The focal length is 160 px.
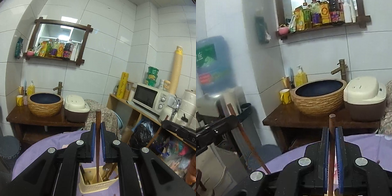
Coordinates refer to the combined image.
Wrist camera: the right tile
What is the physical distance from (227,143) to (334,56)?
3.537ft

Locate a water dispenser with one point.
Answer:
(212, 65)

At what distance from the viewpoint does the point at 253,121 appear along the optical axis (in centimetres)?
123.5

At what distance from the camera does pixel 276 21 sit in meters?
1.248

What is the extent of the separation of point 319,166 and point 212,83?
3.541 feet

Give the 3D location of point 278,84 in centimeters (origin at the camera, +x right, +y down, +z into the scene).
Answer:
(-12.9, -11.2, 131.0)

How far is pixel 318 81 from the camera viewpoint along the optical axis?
1.186 m

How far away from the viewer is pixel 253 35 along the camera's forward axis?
40.29 inches

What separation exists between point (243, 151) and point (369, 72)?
1150mm

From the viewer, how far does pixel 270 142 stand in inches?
49.44

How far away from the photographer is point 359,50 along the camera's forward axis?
1046 mm

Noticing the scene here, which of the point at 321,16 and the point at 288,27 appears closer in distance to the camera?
the point at 321,16

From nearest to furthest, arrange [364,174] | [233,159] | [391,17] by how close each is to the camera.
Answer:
[364,174]
[391,17]
[233,159]

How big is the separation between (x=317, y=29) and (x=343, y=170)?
112.1 centimetres

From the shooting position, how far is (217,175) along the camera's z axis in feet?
3.754

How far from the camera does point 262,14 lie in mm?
1078

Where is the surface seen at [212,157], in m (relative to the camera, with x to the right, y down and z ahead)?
(-0.752, 0.508, 1.171)

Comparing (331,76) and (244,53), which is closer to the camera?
(244,53)
